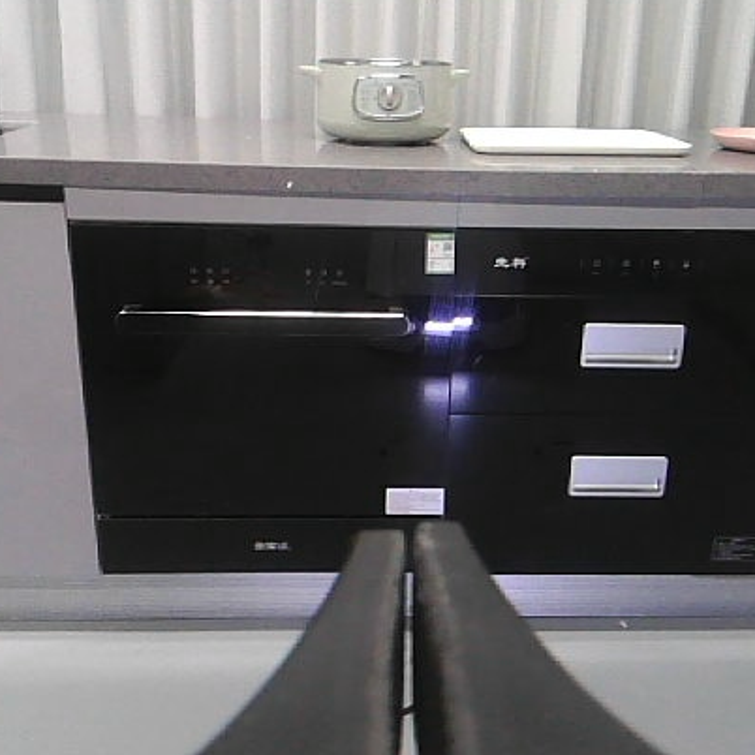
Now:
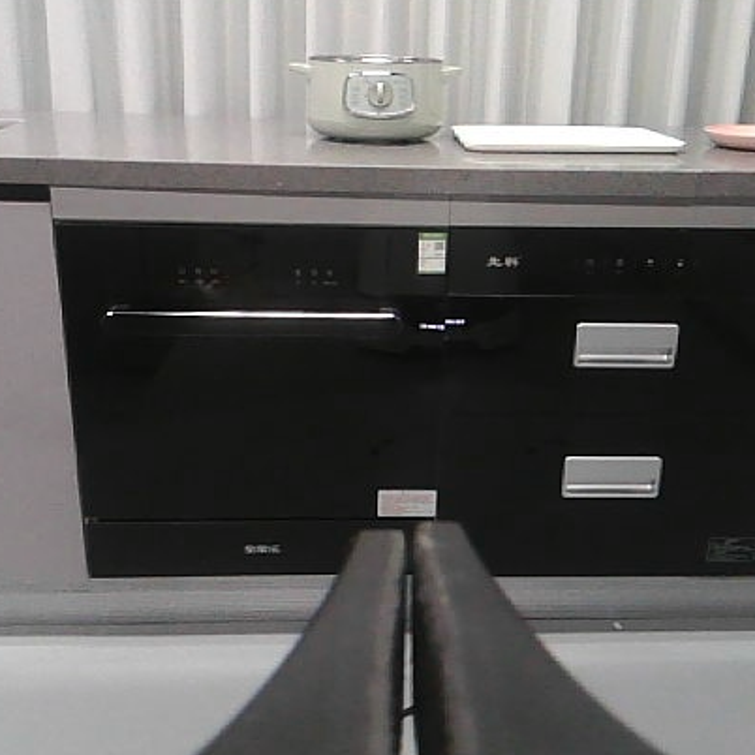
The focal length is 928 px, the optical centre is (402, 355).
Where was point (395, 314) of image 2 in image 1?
[403, 314]
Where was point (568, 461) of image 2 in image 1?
[574, 460]
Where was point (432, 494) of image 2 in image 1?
[440, 493]
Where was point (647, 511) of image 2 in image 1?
[653, 510]
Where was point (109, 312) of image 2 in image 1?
[122, 312]
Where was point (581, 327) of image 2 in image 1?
[588, 327]
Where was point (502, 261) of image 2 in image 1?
[509, 262]
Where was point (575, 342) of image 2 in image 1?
[582, 342]
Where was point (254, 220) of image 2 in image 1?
[265, 221]
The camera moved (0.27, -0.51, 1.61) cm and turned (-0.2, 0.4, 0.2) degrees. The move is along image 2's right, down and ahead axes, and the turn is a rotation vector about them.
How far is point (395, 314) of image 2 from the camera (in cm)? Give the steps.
Same point in image 1: (403, 314)
Lens distortion: small
Without the rotation = (403, 314) rotated by (0.2, -0.4, -0.2) degrees = (396, 311)
Parallax in y = 311 - 314 = -3 px, too small to triangulate
Estimated depth: about 144.2 cm
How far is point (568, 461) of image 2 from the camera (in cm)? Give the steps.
Same point in image 1: (574, 460)
Lens distortion: small
Without the rotation = (574, 460) rotated by (0.2, -0.4, -0.2) degrees = (568, 456)
Parallax in y = 456 - 461 = -5 px, too small to triangulate
Estimated depth: about 156.2 cm
